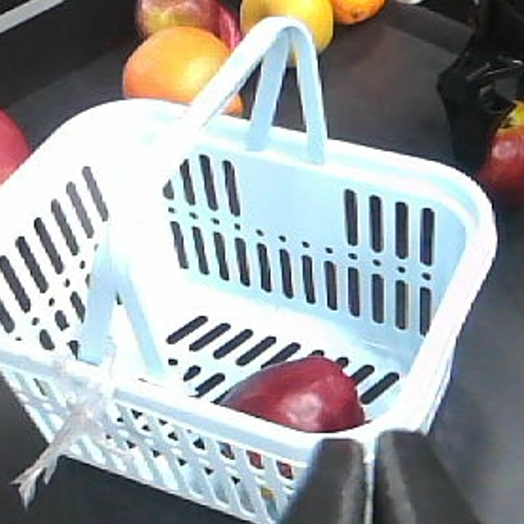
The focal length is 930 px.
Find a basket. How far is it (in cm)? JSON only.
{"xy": [173, 250], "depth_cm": 64.6}
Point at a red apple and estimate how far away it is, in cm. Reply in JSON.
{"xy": [517, 165], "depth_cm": 66.0}
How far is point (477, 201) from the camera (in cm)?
50.3
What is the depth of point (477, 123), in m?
0.627
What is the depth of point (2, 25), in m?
0.800
